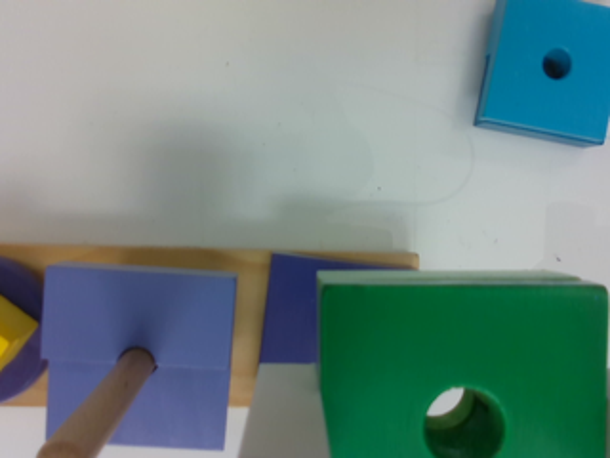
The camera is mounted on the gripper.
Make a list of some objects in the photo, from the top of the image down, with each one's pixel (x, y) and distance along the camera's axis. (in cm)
1. blue square block: [548, 62], 32.6 cm
2. wooden peg board: [252, 266], 31.3 cm
3. dark purple round block: [20, 287], 28.8 cm
4. purple rectangular block: [290, 312], 29.9 cm
5. blue square block: [92, 313], 24.0 cm
6. purple rectangular block: [92, 313], 24.0 cm
7. yellow block: [16, 327], 27.3 cm
8. purple rectangular block: [176, 407], 25.1 cm

